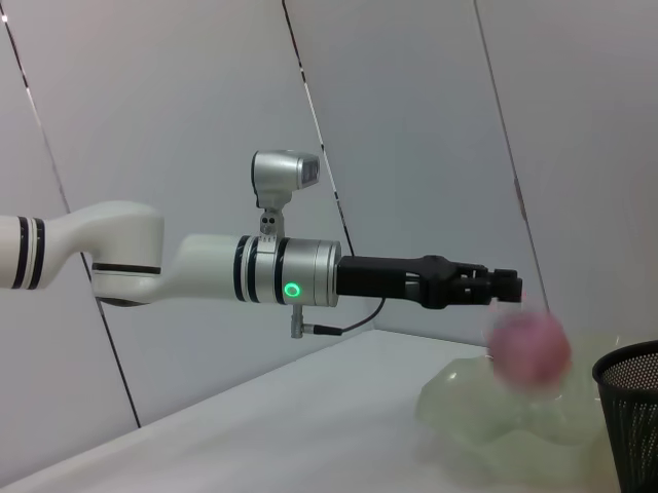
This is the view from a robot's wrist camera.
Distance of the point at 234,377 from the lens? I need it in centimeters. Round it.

Its depth is about 99 centimeters.

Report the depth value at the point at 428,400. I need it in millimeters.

That's 576 millimeters.

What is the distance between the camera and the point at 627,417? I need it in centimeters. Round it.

The point at 627,417 sits about 37 centimeters away.

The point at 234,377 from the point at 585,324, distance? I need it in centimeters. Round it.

Around 54 centimeters, point to point.

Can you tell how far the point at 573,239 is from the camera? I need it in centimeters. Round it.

Estimated at 66 centimeters.

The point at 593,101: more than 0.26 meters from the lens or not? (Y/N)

Y

